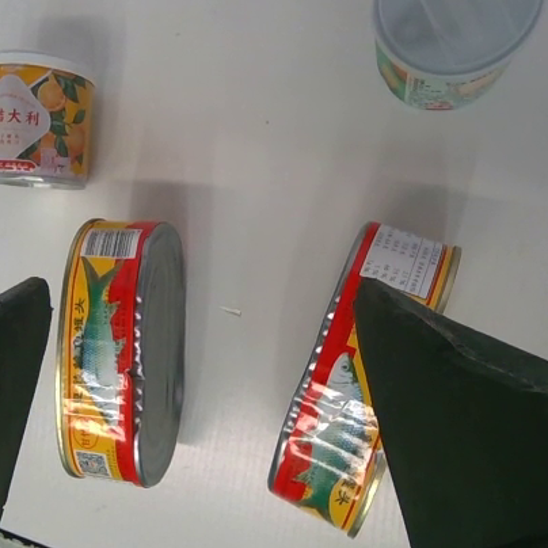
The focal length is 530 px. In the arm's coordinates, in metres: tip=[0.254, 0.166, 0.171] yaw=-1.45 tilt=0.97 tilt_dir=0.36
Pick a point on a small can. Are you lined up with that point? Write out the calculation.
Small can: pixel (35, 109)
Going straight down, the gripper lands at: (295, 268)
Gap right in the picture ≈ -0.137 m
Gap up in the picture ≈ 0.089 m
Picture right, in the arm's axes = (cos(yaw), sin(yaw)) = (cos(-1.45), sin(-1.45)) = (0.121, -0.993)
Picture up, in the arm's axes = (-sin(yaw), cos(yaw)) = (0.993, 0.121)
Move = gap right · picture right + gap up · picture up = -0.137 · (0.121, -0.993) + 0.089 · (0.993, 0.121) = (0.072, 0.147) m
Goal = tip + move = (0.254, 0.166) + (0.072, 0.147) = (0.326, 0.313) m
Distance to move = √(0.072² + 0.147²) = 0.164 m
Lined up (within 0.02 m)? 0.164 ≥ 0.02, so no
